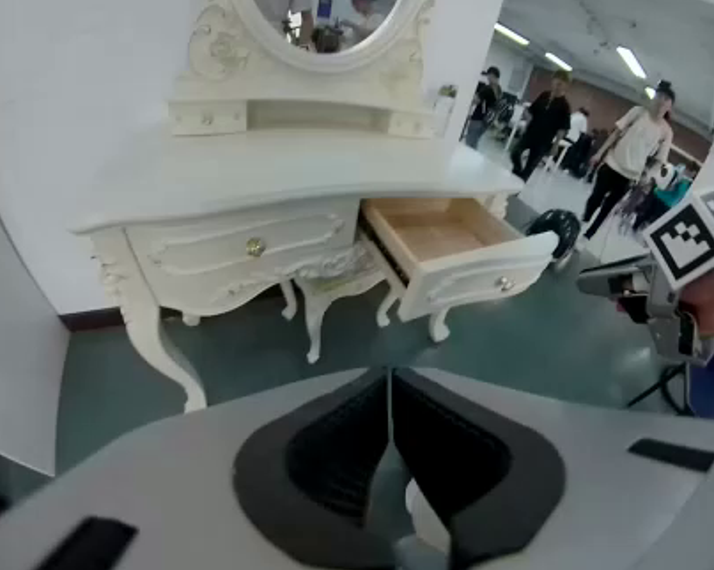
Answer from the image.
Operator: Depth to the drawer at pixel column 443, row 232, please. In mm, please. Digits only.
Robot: 606
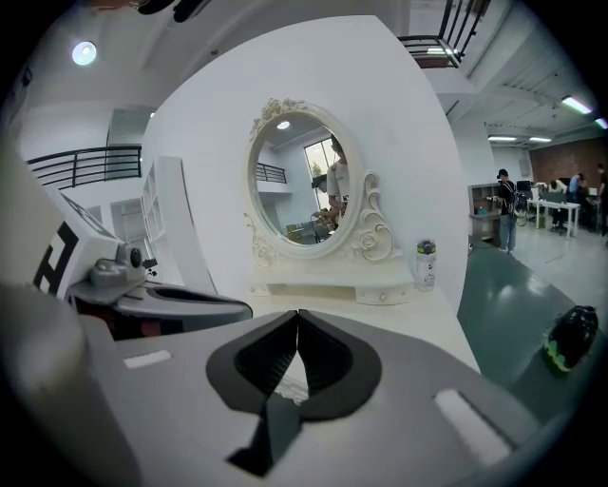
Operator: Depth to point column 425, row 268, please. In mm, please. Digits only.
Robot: 365
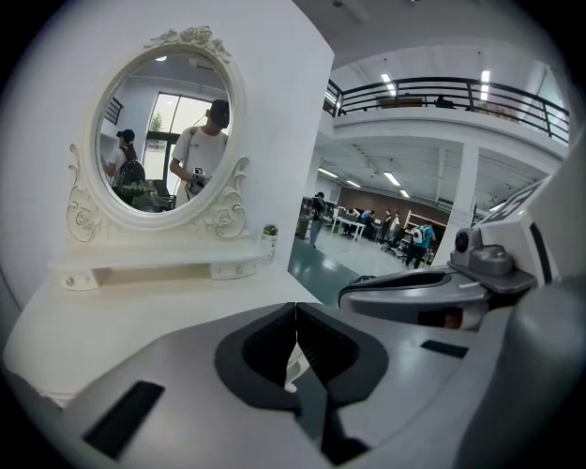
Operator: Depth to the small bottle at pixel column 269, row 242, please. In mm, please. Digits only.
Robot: 572
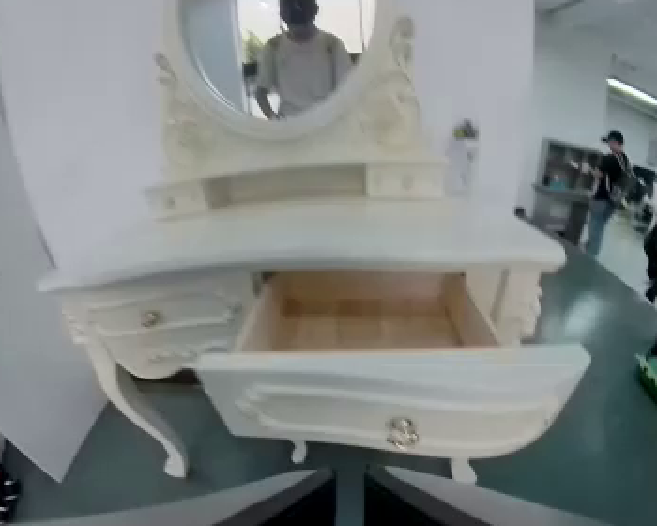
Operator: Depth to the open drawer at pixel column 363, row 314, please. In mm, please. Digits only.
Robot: 463
